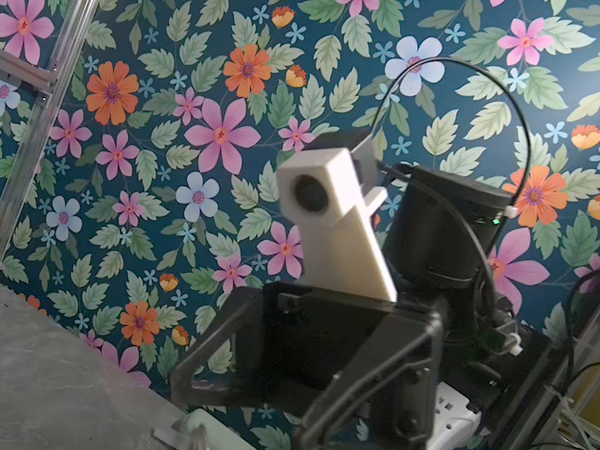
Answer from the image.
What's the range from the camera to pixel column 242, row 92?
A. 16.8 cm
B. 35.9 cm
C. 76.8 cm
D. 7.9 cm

C.

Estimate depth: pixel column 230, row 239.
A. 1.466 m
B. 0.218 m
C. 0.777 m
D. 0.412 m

C.

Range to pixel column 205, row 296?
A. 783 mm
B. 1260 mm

A.

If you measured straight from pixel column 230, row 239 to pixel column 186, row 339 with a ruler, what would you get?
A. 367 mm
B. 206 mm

B.

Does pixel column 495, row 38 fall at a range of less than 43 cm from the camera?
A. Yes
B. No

B.

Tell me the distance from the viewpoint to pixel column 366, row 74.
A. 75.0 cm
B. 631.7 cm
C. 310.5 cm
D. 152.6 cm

A.

